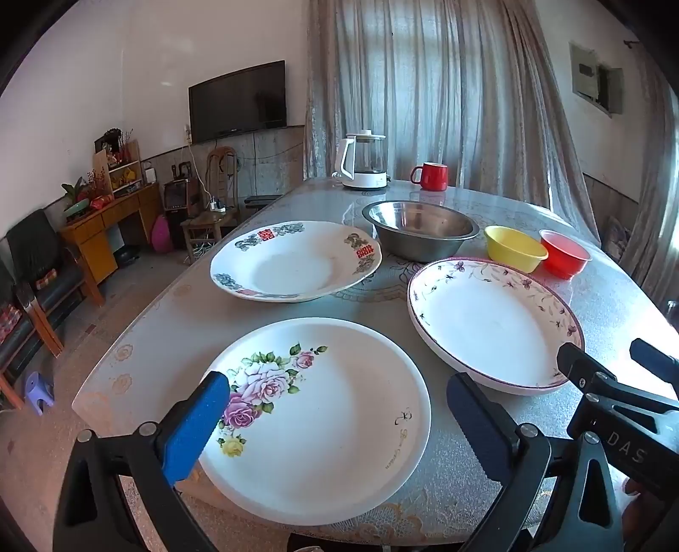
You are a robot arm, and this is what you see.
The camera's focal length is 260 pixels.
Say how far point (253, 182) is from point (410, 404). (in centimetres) That's roughly 235.8 cm.
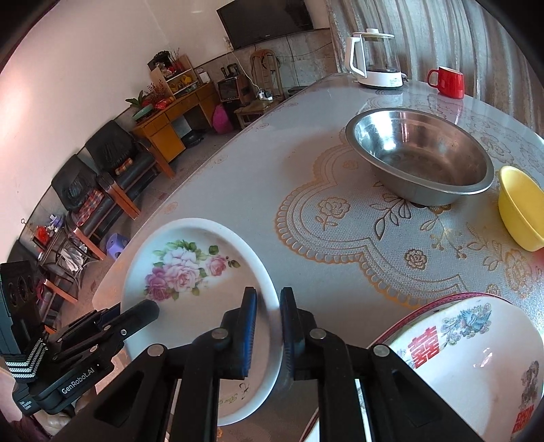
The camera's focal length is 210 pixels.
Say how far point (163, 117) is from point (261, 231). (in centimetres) That's roughly 259.3 cm.
